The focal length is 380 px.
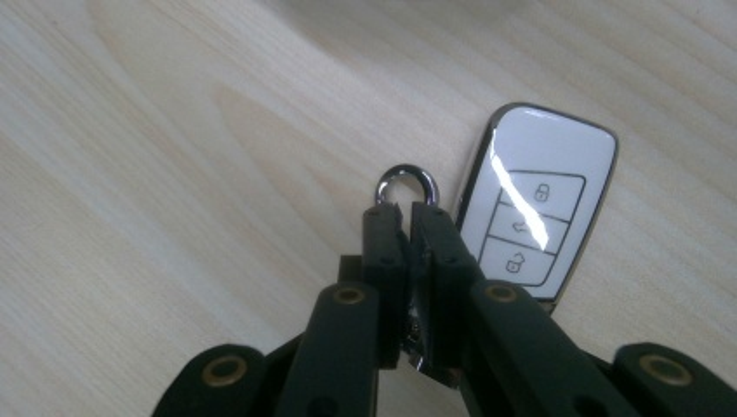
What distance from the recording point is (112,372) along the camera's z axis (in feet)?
0.456

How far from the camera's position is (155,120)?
14.2cm

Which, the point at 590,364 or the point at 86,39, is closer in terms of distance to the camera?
the point at 590,364

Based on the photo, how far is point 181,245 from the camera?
139mm

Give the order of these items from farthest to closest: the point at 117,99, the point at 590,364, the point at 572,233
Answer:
the point at 117,99, the point at 572,233, the point at 590,364

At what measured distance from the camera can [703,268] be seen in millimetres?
126

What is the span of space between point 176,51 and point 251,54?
0.029m

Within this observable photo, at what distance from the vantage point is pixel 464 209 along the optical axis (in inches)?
4.96

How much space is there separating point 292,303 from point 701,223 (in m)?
0.143

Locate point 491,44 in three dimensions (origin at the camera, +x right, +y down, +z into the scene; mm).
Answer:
(44, -59, 134)

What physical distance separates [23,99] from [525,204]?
0.629 feet

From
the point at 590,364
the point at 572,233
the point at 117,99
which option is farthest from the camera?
the point at 117,99

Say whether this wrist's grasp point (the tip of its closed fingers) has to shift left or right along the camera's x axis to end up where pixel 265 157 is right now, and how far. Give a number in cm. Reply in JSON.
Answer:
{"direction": "left", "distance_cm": 4.6}

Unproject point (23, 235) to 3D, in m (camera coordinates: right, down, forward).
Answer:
(-0.132, 0.010, 0.144)

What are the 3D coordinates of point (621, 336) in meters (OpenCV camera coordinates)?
(0.086, 0.043, 0.127)

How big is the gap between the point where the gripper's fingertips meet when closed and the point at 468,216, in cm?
2.8

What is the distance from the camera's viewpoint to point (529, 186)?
123 millimetres

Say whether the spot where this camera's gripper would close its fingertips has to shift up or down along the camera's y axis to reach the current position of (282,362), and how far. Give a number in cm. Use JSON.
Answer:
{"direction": "down", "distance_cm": 1.9}

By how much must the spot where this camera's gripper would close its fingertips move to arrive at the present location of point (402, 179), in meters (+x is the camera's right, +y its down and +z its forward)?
(0.003, -0.017, 0.022)

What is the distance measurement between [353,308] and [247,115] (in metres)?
0.098

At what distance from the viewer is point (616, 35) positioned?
131mm

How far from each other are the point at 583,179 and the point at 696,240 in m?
0.045

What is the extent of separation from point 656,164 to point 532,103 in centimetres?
4.6

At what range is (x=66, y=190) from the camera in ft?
0.471

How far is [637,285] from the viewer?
0.127 metres

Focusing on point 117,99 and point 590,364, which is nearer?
point 590,364

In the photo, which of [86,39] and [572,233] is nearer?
[572,233]
